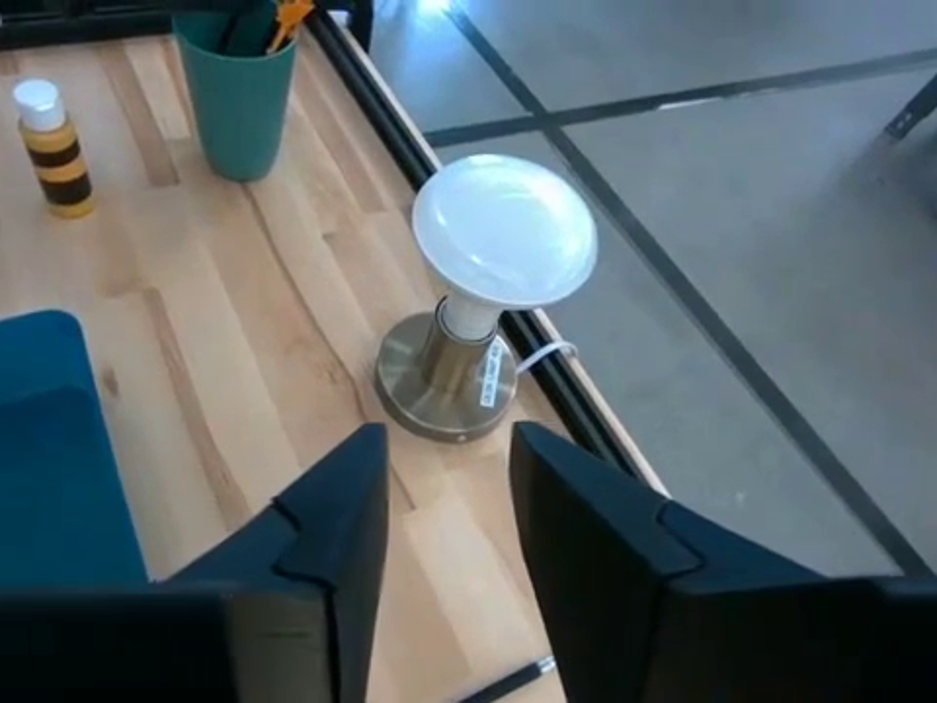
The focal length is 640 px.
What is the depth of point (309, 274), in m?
0.487
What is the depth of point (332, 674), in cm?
6.2
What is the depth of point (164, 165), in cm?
52.3
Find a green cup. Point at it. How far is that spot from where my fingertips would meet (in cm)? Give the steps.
Where the fingertips would meet: at (463, 455), depth ≈ 10.9 cm
Green cup: at (239, 79), depth ≈ 43.4 cm
Ahead = object depth - fingertip depth = 43.4 - 10.9 = 32.5 cm
Right of the fingertips ≈ -12.2 cm
Down from the fingertips ≈ -20.2 cm
Total distance = √(ahead² + right² + down²) = √(32.5² + (-12.2)² + (-20.2)²) = 40.2 cm
